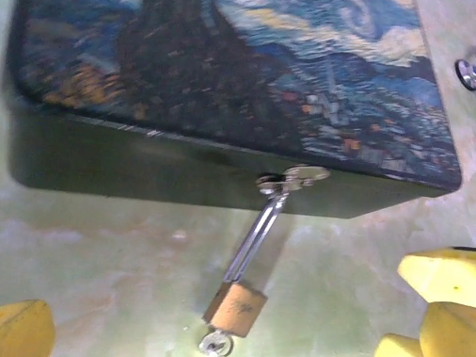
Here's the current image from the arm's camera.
How far forward must the end effector still travel before its fingertips draw level with the painted tin box at (213,50)?
Answer:
Approx. 91mm.
If I wanted my jaws lined up with the painted tin box at (213,50), how far would I slide sideways?
Answer:
10mm to the left, more or less.
In the wrist image, what vertical offset does the painted tin box at (213,50) have from the end effector's pointing axis?
Answer:
You need 45mm up.
